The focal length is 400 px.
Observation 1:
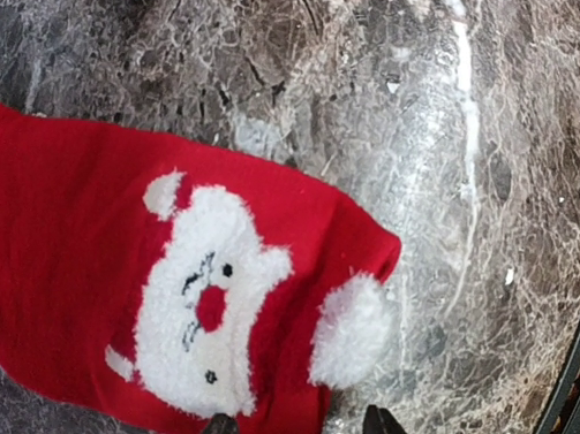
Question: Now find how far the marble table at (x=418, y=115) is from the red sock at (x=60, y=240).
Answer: 10.5 centimeters

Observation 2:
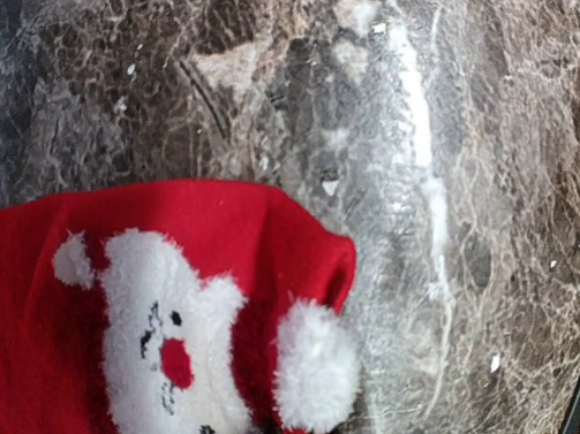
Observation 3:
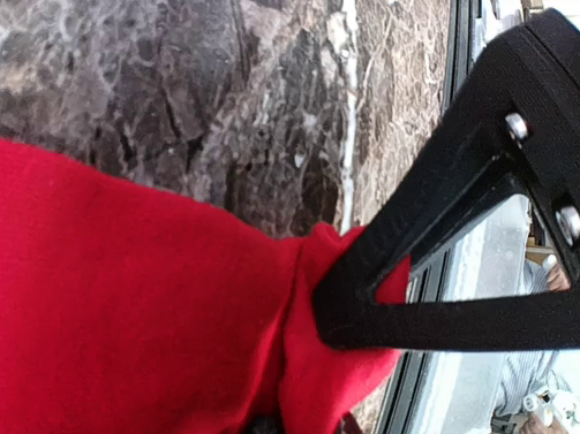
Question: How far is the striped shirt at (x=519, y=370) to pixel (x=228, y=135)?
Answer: 86.1 centimeters

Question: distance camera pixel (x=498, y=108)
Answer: 6.5 centimeters

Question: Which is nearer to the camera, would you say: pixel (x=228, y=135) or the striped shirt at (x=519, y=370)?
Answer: Pixel (x=228, y=135)

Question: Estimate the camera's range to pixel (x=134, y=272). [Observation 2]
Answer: 8.1 centimeters

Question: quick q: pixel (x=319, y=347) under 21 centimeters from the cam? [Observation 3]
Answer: Yes

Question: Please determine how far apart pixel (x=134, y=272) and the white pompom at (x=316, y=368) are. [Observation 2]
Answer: 4.4 centimeters

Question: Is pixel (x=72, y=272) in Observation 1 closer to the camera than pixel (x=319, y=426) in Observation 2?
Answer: No

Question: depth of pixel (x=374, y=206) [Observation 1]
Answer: 11.0 centimeters

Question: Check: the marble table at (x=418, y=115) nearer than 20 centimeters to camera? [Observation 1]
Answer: Yes

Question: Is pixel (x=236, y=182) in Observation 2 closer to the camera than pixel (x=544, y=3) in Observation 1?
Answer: Yes

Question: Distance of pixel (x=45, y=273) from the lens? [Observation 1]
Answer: 9.1 centimeters

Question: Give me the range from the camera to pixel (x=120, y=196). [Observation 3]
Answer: 6.0 centimeters

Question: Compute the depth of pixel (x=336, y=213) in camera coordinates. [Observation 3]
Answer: 11.8 centimeters

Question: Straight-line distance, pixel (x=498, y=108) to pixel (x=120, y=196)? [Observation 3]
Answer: 6.9 centimeters

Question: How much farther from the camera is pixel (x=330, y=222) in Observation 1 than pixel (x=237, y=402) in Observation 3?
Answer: 2.2 centimeters

